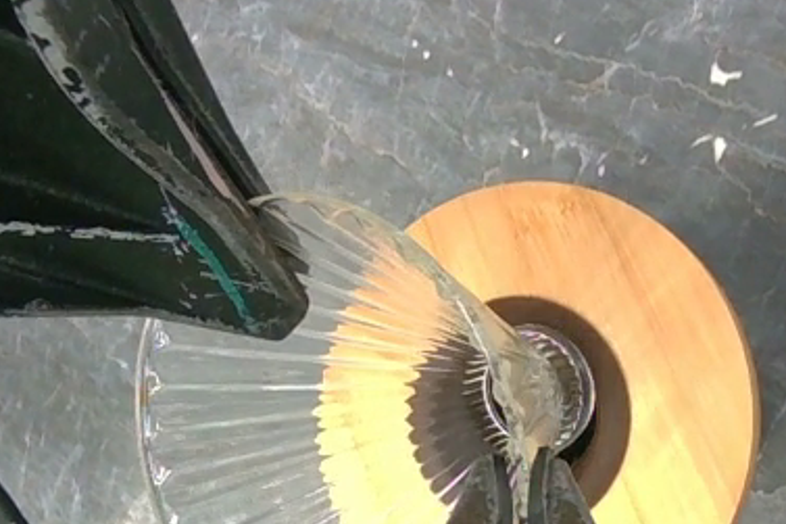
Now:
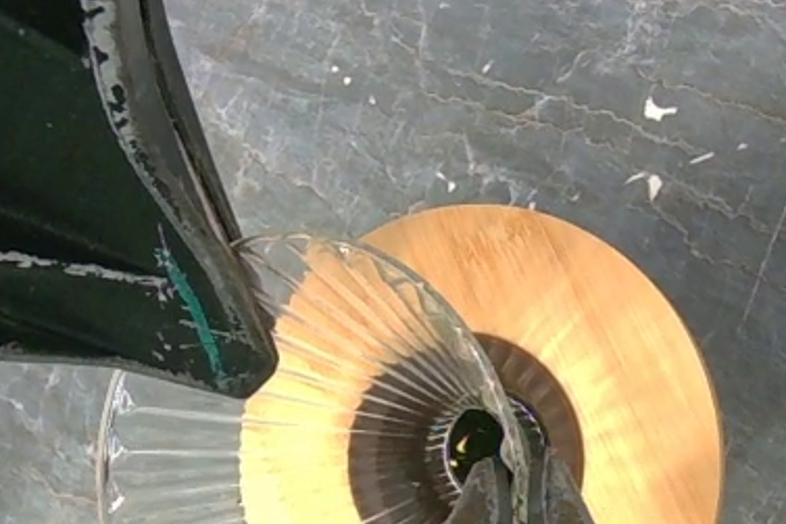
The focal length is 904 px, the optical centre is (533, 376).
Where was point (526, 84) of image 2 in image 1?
[596, 53]
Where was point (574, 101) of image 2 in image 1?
[642, 68]
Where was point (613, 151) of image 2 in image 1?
[680, 115]
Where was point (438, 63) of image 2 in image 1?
[512, 36]
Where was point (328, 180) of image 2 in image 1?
[408, 149]
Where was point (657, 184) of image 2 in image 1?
[722, 146]
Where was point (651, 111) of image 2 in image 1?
[716, 76]
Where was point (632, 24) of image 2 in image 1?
out of view
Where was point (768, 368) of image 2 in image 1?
out of view
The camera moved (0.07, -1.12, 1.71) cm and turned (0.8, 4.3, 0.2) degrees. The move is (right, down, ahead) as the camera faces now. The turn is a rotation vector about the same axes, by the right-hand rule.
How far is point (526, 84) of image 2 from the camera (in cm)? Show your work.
Same point in image 1: (596, 53)
Lens distortion: small
With the camera's turn undone = (596, 53) rotated by (-0.8, -4.3, -0.2) degrees = (527, 68)
Parallax in y = 68 − 84 = -16 px
Pixels from centre = 68 − 376 = -308 px
Depth = (focal length × move down − pixels from centre × move ahead) / parallax = (904 × (-1.12) − (-308) × 1.71) / (-16) = (-1012.48 − (-526.68)) / (-16) = -485.8 / (-16) = 30.4 cm
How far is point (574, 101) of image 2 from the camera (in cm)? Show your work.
Same point in image 1: (642, 68)
Lens distortion: small
With the camera's turn undone = (642, 68) rotated by (-0.8, -4.3, -0.2) degrees = (572, 84)
Parallax in y = 84 − 101 = -17 px
Pixels from centre = 84 − 376 = -292 px
Depth = (focal length × move down − pixels from centre × move ahead) / parallax = (904 × (-1.12) − (-292) × 1.71) / (-17) = (-1012.48 − (-499.32)) / (-17) = -513.16 / (-17) = 30.2 cm
